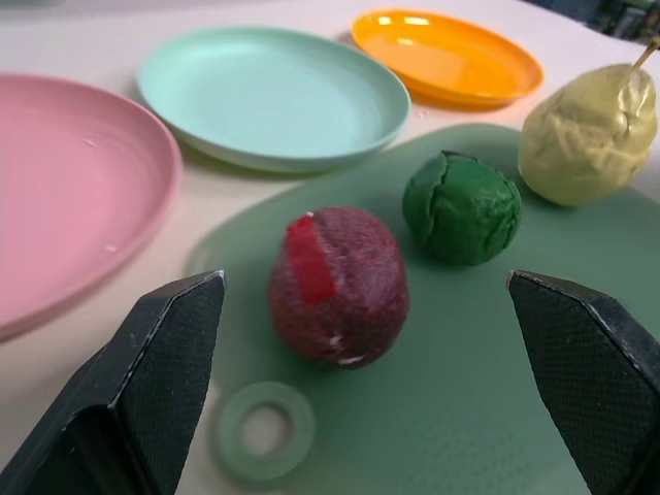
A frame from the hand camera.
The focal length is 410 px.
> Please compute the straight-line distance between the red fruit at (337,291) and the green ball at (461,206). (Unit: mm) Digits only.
85
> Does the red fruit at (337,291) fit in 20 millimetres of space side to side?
No
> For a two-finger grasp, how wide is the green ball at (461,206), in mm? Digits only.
58
